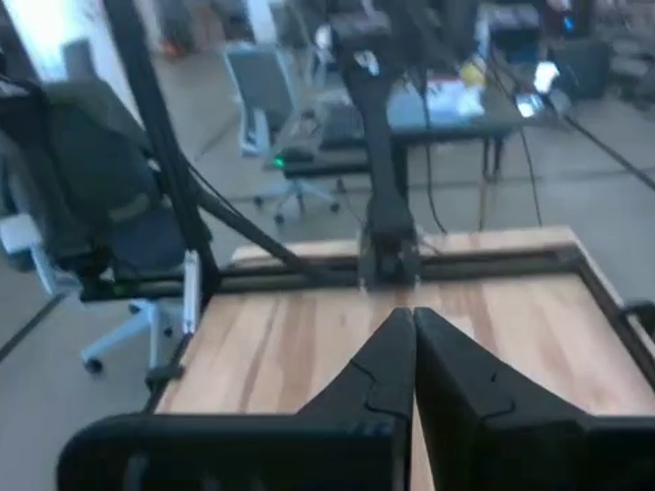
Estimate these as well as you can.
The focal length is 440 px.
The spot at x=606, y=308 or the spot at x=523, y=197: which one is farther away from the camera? the spot at x=523, y=197
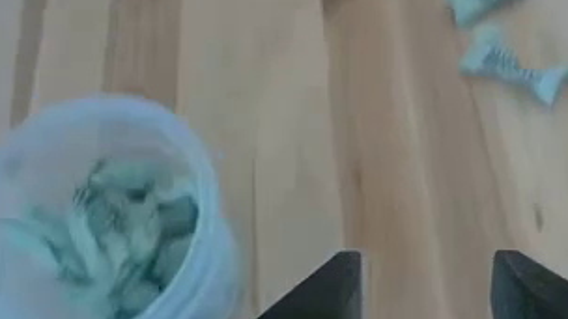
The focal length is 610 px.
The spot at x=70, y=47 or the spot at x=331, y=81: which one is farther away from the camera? the spot at x=70, y=47
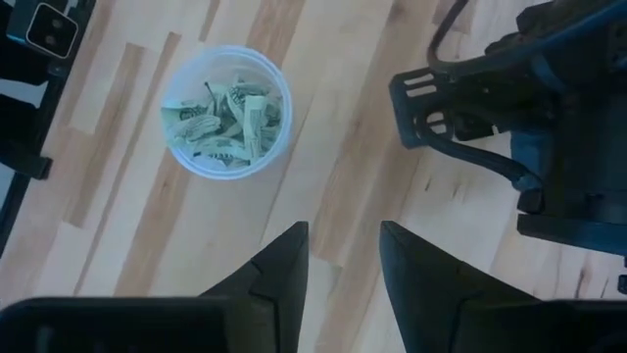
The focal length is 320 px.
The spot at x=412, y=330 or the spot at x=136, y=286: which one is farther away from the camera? the spot at x=136, y=286
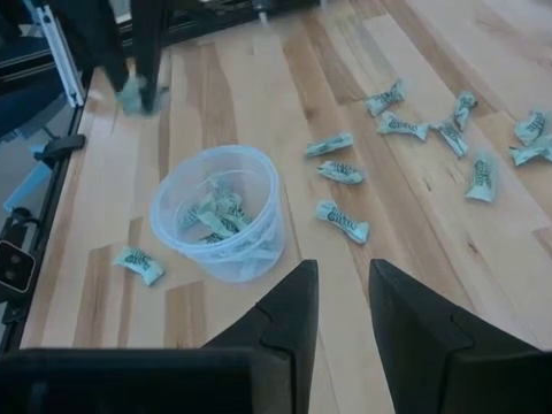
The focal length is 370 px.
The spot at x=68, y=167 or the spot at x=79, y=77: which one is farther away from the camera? the spot at x=79, y=77
